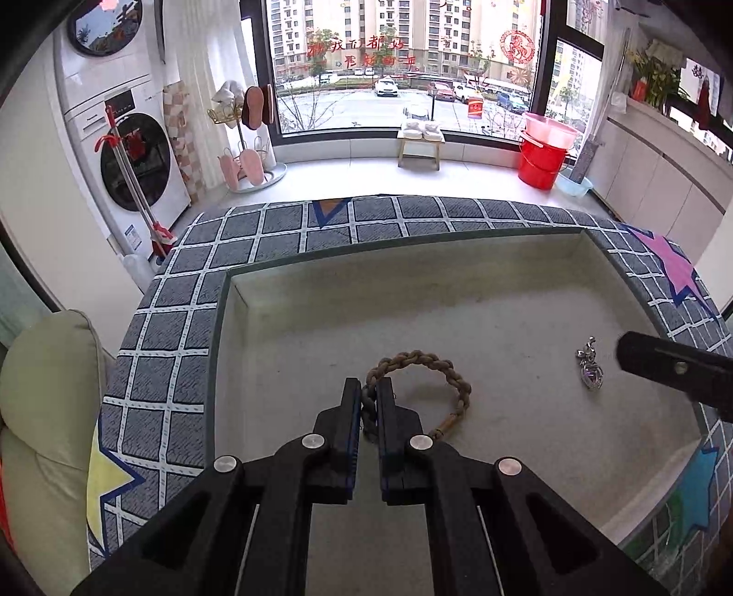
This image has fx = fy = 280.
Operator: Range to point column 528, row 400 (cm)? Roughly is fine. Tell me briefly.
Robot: About 14 cm from the camera.
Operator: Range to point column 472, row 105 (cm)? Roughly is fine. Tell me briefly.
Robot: About 146 cm from the camera.
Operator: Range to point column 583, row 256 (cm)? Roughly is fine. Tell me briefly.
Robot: About 20 cm from the camera.
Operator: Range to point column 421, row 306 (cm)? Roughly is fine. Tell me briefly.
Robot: About 18 cm from the camera.
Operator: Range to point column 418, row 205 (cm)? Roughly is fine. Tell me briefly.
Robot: About 26 cm from the camera.
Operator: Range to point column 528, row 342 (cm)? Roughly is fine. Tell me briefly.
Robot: About 16 cm from the camera.
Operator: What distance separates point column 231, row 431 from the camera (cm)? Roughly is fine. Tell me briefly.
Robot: Maybe 12 cm.
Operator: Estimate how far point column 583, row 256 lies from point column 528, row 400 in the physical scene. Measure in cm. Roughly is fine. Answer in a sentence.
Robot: The distance is about 15 cm.
